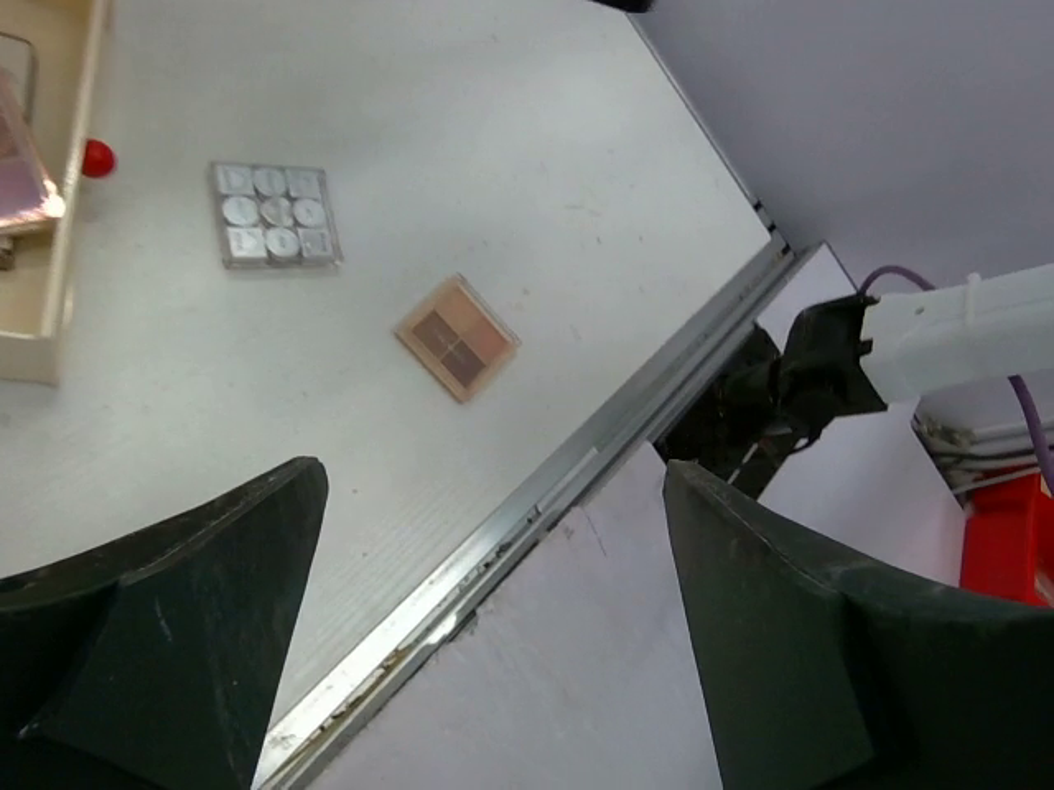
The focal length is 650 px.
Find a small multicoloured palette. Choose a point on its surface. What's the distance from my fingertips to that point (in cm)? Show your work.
Where the fingertips would meet: pixel (491, 474), depth ≈ 14.9 cm
Small multicoloured palette: pixel (452, 333), depth ≈ 44.7 cm
Ahead = object depth - fingertip depth = 44.7 - 14.9 = 29.8 cm
Right of the fingertips ≈ -3.8 cm
Down from the fingertips ≈ -6.4 cm
Total distance = sqrt(ahead^2 + right^2 + down^2) = sqrt(29.8^2 + (-3.8)^2 + (-6.4)^2) = 30.7 cm
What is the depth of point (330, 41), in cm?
46.0
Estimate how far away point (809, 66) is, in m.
0.644
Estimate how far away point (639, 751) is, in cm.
44.5
